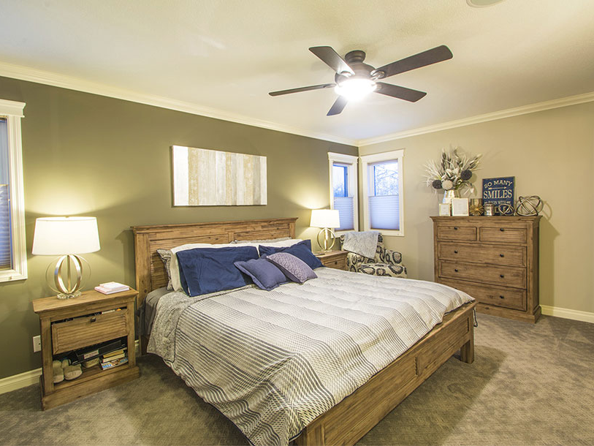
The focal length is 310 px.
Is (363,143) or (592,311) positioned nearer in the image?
(592,311)

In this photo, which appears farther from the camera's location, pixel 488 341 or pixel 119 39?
pixel 488 341

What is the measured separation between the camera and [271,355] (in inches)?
64.8

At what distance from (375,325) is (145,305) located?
2.11 metres

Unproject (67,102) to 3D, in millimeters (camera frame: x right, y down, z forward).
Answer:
(-2028, -1061, 2708)

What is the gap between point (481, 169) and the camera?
437cm

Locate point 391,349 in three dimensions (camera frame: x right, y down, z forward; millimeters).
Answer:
(575, 772, 1937)

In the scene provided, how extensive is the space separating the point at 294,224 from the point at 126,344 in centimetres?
263

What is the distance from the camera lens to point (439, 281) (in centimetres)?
441

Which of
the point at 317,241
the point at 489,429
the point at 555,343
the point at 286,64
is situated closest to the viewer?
the point at 489,429

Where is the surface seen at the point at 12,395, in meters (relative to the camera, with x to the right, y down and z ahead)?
(-2.23, 1.35, 2.38)

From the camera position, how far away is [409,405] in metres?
2.20

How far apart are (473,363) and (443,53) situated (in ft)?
8.20

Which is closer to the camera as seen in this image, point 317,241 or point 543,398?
point 543,398

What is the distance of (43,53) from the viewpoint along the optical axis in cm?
227

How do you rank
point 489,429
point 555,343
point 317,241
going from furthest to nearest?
1. point 317,241
2. point 555,343
3. point 489,429

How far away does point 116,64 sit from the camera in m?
2.48

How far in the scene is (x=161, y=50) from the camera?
2.29 meters

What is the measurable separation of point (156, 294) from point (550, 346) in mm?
3773

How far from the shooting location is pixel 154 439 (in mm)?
1882

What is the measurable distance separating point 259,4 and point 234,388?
220cm

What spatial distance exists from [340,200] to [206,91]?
3.04m

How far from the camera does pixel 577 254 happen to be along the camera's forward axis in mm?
3758
